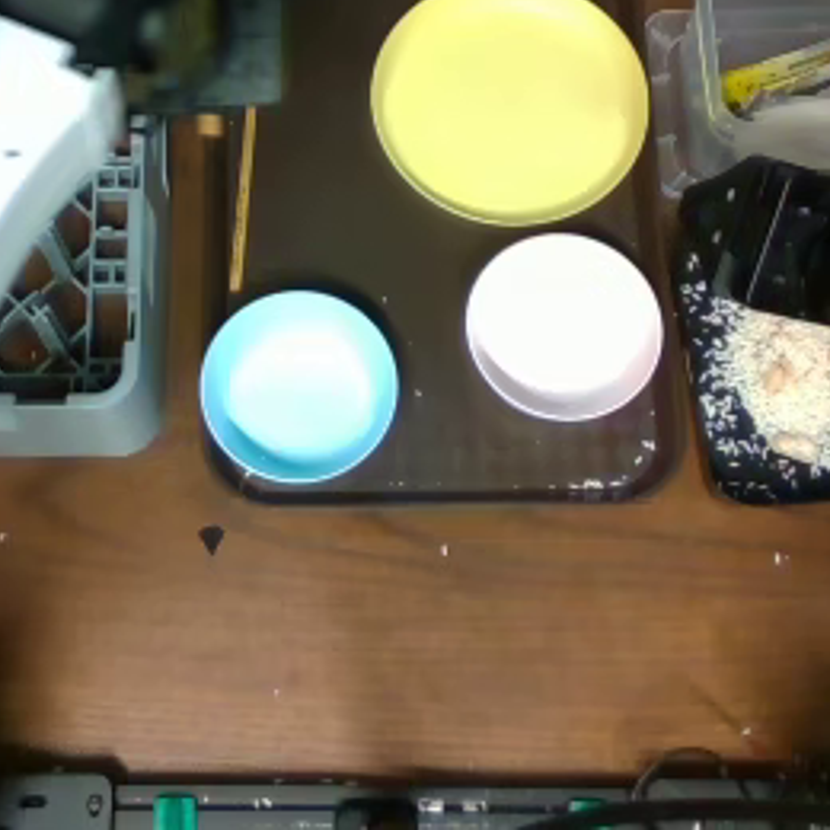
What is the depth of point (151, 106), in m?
0.683
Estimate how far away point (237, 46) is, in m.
0.677
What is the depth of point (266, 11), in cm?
67.5
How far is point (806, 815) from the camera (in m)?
0.701
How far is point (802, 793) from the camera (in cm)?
70.7
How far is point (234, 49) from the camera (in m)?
0.677
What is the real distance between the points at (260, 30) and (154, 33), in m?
0.175
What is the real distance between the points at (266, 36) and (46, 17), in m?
0.200
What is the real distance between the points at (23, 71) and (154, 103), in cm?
20.3
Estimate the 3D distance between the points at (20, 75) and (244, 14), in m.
0.213
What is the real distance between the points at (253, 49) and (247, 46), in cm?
0.3
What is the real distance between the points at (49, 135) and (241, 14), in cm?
21.8
